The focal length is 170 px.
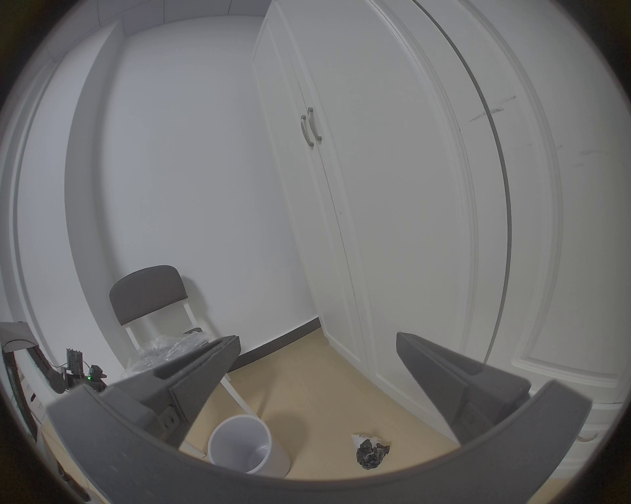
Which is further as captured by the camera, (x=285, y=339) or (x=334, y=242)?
(x=285, y=339)

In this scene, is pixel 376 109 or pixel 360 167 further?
pixel 360 167

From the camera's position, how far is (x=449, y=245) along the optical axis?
23.5 centimetres

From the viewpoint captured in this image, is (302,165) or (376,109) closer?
(376,109)

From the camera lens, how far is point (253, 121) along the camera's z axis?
2.831ft

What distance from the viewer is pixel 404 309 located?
36.9 centimetres

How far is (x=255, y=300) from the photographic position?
3.238ft

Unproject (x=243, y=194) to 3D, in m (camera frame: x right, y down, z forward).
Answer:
(-0.412, -0.339, 0.899)

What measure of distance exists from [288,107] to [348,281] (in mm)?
652

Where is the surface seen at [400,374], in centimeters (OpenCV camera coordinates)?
(27.9, 39.4, 44.2)

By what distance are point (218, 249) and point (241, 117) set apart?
828 millimetres

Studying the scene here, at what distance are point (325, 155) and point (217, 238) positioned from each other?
0.739m

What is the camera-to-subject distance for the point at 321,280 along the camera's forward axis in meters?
0.731

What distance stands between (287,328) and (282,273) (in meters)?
0.397

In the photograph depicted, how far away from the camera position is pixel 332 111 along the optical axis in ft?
1.107

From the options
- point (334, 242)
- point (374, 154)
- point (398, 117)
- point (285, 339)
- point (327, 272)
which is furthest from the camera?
point (285, 339)

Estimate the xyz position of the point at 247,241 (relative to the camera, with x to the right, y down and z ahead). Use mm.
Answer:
(-390, -66, 938)

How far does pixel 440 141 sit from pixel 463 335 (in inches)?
13.48

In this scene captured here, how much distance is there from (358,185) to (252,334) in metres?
1.047

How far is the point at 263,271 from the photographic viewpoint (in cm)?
99.4

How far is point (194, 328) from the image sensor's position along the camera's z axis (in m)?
0.719

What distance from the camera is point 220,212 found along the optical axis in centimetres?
85.0

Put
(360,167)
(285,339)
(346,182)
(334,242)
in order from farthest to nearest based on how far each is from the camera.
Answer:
1. (285,339)
2. (334,242)
3. (346,182)
4. (360,167)
